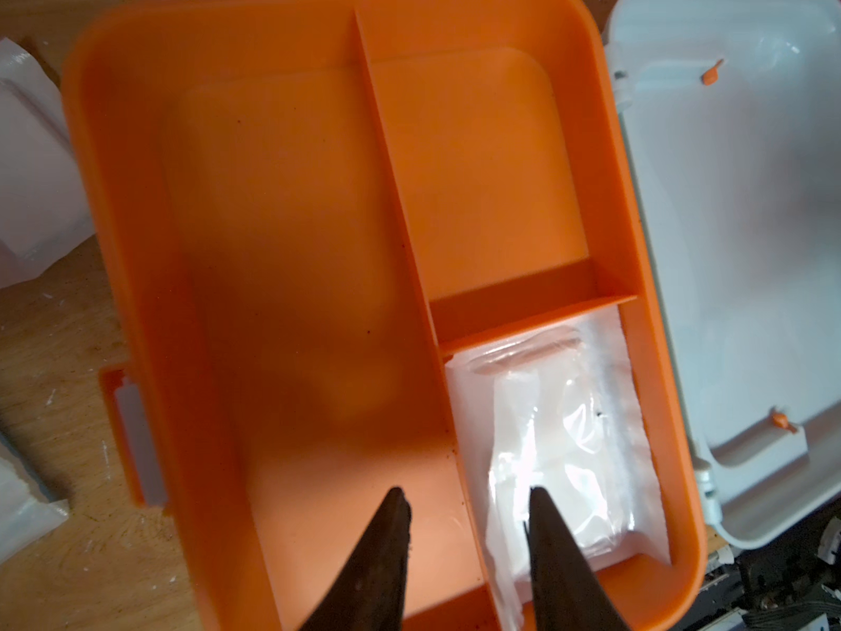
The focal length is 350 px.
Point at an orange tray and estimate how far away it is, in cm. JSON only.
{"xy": [357, 172], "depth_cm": 12.8}
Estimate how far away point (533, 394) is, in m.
0.13
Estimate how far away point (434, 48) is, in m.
0.13
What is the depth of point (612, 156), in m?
0.12
